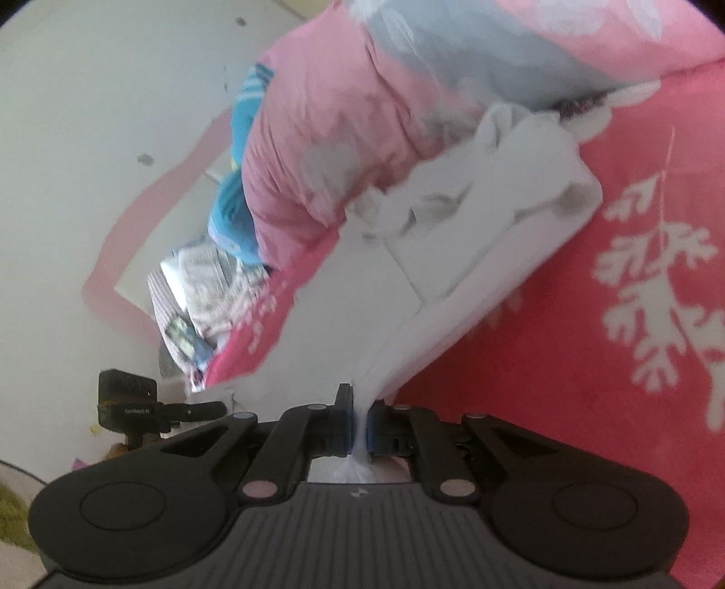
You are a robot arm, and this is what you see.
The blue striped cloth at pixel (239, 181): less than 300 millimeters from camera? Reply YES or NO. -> NO
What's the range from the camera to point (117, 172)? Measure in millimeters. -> around 1127 millimeters
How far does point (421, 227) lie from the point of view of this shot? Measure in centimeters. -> around 34.6 centimeters
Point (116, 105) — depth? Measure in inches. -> around 43.6 inches
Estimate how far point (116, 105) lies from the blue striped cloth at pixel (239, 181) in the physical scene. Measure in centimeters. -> around 135.8 centimeters
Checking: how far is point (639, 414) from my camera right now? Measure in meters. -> around 0.100 meters
